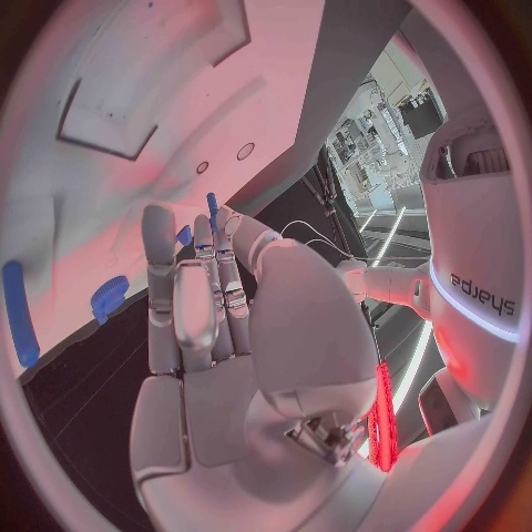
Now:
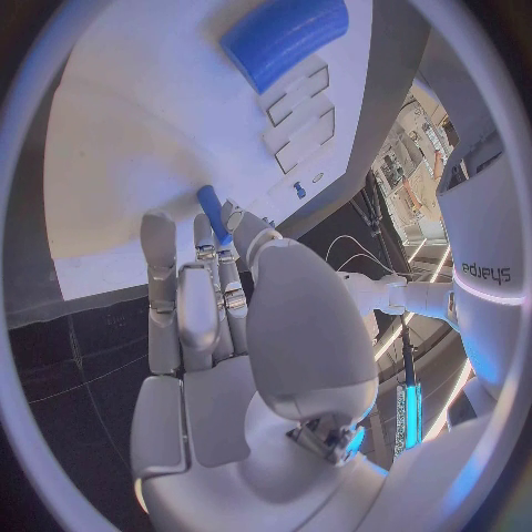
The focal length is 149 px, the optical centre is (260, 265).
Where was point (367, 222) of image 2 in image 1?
[320, 201]
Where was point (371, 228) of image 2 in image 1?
[325, 208]
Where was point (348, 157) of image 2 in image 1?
[298, 121]
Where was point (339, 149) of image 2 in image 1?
[282, 102]
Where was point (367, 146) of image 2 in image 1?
[326, 109]
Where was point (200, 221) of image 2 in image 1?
moved
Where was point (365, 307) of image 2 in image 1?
hidden
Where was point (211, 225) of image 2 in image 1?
moved
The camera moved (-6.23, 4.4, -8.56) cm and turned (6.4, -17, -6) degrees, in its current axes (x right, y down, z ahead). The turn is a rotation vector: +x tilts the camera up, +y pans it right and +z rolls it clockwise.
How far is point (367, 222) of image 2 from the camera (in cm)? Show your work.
In image 1: (320, 201)
Lens distortion: too large to triangulate
Depth by eye ≈ 63.2 cm
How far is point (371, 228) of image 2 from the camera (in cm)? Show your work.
In image 1: (325, 208)
Lens distortion: too large to triangulate
Depth by eye ≈ 63.1 cm
